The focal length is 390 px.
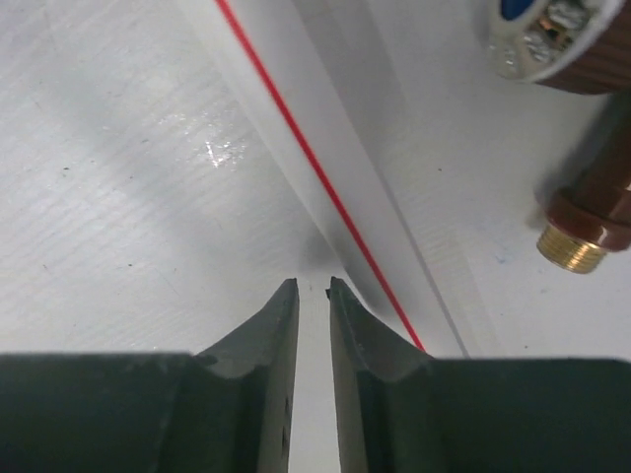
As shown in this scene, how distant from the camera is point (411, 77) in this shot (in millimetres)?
117

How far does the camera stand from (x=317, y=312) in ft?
0.568

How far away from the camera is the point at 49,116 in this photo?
124mm

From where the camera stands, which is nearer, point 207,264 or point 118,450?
point 118,450

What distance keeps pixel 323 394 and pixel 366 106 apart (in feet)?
0.499

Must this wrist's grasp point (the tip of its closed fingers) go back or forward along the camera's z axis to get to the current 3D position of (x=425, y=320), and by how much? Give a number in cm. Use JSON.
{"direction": "forward", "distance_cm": 2.6}

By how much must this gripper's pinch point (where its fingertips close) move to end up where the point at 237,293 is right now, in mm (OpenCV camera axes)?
(-33, 5, 17)

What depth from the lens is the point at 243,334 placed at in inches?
3.56

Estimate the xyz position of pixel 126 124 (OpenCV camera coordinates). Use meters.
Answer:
(-0.062, -0.039, 0.126)

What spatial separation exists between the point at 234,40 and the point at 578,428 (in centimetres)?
11.9

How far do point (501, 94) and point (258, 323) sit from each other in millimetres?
102

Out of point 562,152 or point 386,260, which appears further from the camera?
point 386,260

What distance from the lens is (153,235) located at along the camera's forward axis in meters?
0.150

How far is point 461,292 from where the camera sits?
0.544 feet

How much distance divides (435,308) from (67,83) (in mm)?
161

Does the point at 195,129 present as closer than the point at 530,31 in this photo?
No

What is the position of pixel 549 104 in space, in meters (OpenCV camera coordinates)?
(0.075, -0.044, 0.122)

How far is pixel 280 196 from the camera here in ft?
0.460

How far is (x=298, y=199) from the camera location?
0.141m

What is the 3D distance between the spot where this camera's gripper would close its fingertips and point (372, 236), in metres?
0.030

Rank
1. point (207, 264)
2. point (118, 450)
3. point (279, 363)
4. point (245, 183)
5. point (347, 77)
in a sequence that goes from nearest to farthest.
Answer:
point (118, 450)
point (279, 363)
point (347, 77)
point (245, 183)
point (207, 264)

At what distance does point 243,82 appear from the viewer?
0.118 meters

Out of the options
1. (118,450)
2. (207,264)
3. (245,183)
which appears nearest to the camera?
(118,450)

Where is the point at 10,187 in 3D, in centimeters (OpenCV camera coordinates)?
(-11.1, -2.0, 13.8)

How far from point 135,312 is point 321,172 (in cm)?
10.8

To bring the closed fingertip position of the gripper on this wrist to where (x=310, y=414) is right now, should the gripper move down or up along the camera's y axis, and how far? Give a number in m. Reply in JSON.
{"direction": "down", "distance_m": 0.080}
